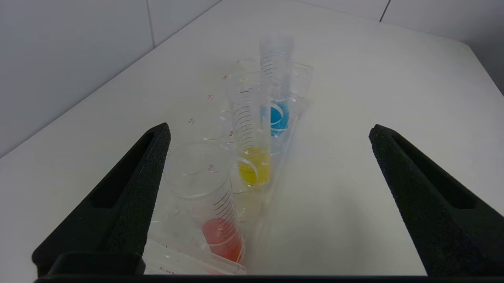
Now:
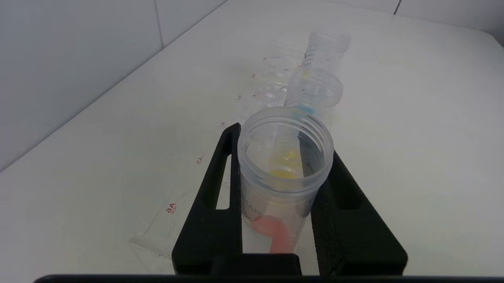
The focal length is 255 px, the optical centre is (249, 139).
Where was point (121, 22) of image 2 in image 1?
[113, 23]
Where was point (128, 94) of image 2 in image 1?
[119, 92]
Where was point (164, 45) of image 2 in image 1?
[156, 44]
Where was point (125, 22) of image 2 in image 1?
[116, 23]
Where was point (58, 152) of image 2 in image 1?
[50, 145]
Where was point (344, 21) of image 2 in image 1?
[331, 27]
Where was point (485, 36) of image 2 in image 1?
[461, 46]
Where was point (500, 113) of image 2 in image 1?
[464, 120]
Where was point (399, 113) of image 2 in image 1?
[372, 116]
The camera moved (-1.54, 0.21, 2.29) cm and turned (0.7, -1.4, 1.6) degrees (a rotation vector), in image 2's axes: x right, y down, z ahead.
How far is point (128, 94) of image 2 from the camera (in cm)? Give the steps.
In image 1: (119, 92)
Lens distortion: small
Without the rotation = (119, 92) rotated by (-0.7, 1.4, -1.6) degrees = (126, 99)
Disparity in y = 99 - 94 = 5 px, too small to triangulate
Depth by eye ≈ 31.6 cm
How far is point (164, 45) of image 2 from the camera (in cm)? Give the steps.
In image 1: (156, 44)
Lens distortion: small
Without the rotation = (156, 44) rotated by (-0.7, 1.4, -1.6) degrees = (161, 51)
Disparity in y = 51 - 45 = 6 px, too small to triangulate
Depth by eye ≈ 40.8 cm
